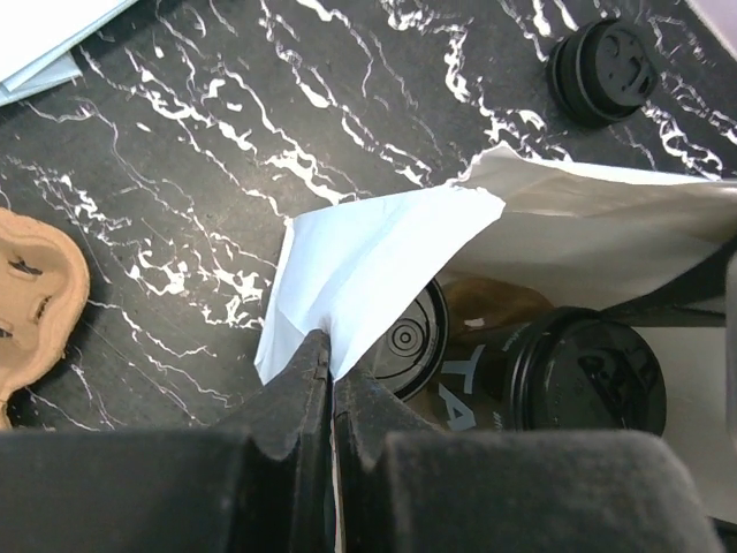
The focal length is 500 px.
is the spot at pixel (469,289) nearer to camera compared to the spot at pixel (109,75) Yes
is the spot at pixel (613,33) nearer to camera compared to the spot at pixel (669,357) No
is the spot at pixel (560,45) nearer to camera compared to the spot at pixel (14,120) No
Estimate the camera's range to the spot at pixel (210,171). Tell me briefly. About 14.7 in from the camera.
Between the spot at pixel (613,33) and the spot at pixel (560,45), how far is it? Tell me briefly. It's about 1.7 in.
Measure the spot at pixel (109,75) to the spot at pixel (14,120), straight line. Tell me briefly. The distance is about 2.9 in.
